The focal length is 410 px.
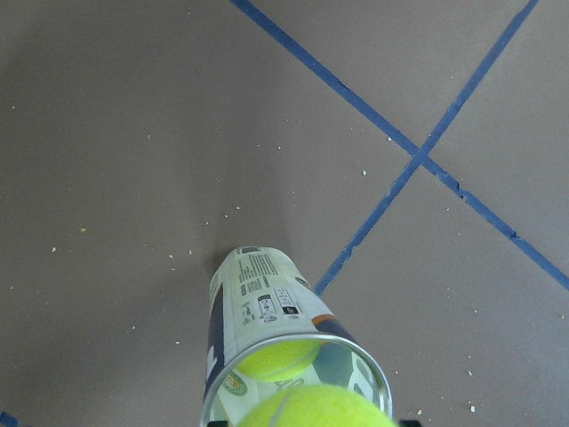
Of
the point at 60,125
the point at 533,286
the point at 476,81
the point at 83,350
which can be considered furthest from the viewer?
the point at 533,286

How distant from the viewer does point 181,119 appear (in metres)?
0.34

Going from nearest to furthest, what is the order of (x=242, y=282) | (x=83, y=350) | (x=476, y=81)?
(x=242, y=282)
(x=83, y=350)
(x=476, y=81)

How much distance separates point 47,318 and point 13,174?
0.394 feet

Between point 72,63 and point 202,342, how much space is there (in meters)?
0.25

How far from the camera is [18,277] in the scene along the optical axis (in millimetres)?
337

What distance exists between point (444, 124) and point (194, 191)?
23.3 centimetres

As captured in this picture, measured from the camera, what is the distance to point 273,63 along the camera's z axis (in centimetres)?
34.9

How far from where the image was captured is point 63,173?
33.3cm

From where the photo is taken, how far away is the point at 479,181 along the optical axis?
0.39m

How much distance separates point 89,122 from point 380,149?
0.807 ft

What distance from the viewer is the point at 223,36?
1.118 feet

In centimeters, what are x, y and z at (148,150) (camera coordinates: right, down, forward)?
(-11.2, -5.4, 34.2)

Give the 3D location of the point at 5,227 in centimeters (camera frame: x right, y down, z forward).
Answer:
(-22.4, 0.9, 33.1)

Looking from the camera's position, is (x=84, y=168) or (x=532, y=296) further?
(x=532, y=296)

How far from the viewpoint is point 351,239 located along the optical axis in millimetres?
376

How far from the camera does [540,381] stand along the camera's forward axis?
1.393 ft

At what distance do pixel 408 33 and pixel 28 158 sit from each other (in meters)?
0.34

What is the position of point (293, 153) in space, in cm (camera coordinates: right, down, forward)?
(0.8, -5.4, 36.0)

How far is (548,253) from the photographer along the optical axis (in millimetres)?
409

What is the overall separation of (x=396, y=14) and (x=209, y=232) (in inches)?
9.84

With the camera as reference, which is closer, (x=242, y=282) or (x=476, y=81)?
(x=242, y=282)

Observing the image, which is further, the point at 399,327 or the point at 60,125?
the point at 399,327
